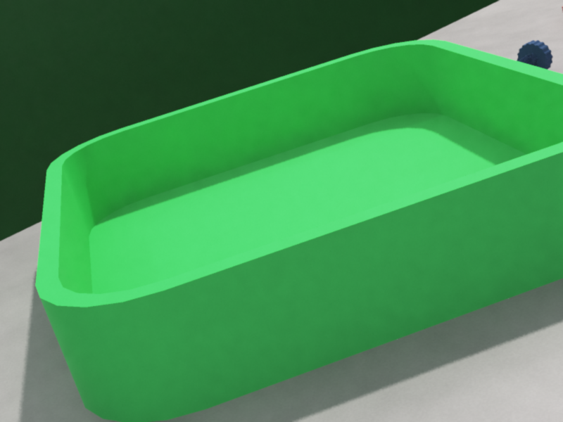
**Question:** Can you tell me whether the point at (x=168, y=382) or the point at (x=98, y=271) is closer to the camera?
**Answer:** point at (x=168, y=382)

**Question:** What's the distance between the point at (x=222, y=235) and the tray seen at (x=287, y=187)? [cm] Digits only.
**Answer:** 5

**Question:** In the actual world, the point at (x=366, y=371) is how far from the point at (x=98, y=271)? [cm] Digits only.
**Answer:** 17

**Question:** From where this photo was taken, how far away is the tray seen at (x=287, y=187)? [cm] Digits only.
**Answer:** 43

